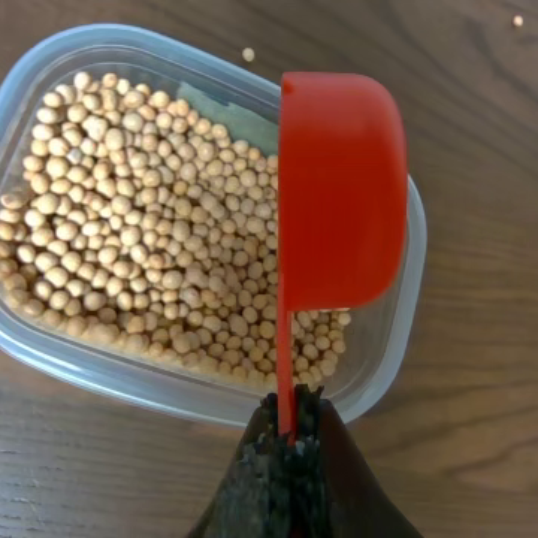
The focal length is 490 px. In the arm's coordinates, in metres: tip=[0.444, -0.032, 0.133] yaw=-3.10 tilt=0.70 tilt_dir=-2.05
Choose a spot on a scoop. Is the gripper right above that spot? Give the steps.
Scoop: pixel (341, 151)
Spot straight below the gripper: (278, 444)
Offset right in the image ≈ 0.010 m
Offset up in the image ≈ 0.060 m
Image right, in the arm's axes = (cos(yaw), sin(yaw)) = (cos(-3.10), sin(-3.10)) = (-0.999, -0.042)
Image up, in the arm's axes = (-sin(yaw), cos(yaw)) = (0.042, -0.999)
Move = offset right × image right + offset up × image up = 0.010 × (-0.999, -0.042) + 0.060 × (0.042, -0.999) = (-0.007, -0.060) m
Target = tip + move = (0.444, -0.032) + (-0.007, -0.060) = (0.437, -0.092) m
Distance to move = √((-0.007)² + (-0.060)²) = 0.060 m
Lined up (within 0.02 m)? 0.060 ≥ 0.02, so no
